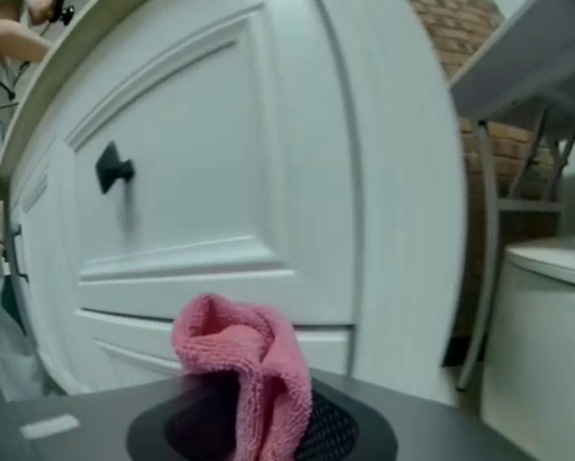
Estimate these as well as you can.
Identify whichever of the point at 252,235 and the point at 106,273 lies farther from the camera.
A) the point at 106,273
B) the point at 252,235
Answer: A
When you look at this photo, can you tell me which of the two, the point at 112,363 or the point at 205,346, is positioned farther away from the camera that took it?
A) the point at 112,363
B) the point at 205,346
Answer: A
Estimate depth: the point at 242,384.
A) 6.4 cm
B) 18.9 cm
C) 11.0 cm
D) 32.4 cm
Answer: A
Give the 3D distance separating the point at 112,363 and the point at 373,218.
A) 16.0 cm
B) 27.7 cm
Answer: B
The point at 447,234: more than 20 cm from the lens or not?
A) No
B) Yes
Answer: A
